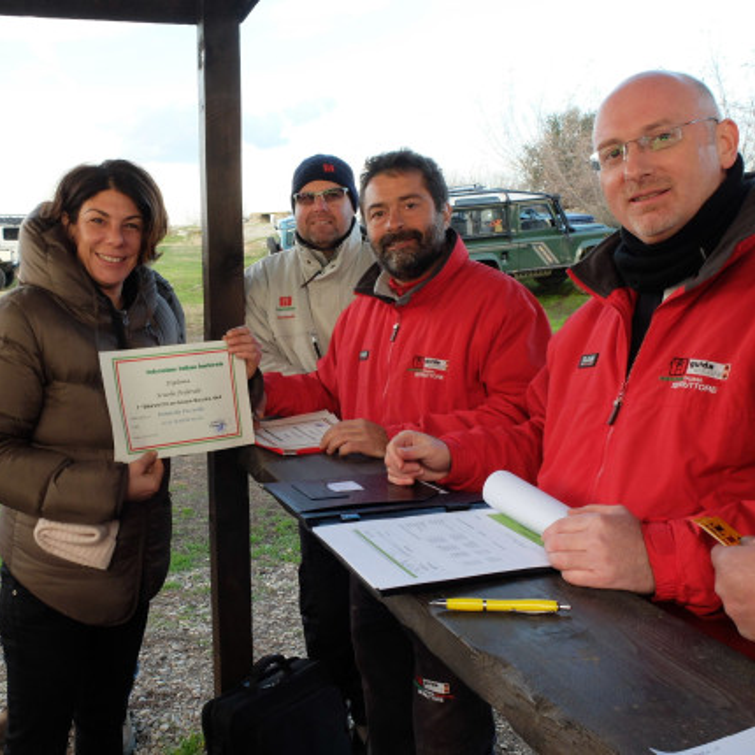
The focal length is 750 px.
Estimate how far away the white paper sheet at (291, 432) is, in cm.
243.8
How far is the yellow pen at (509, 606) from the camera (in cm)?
115.4
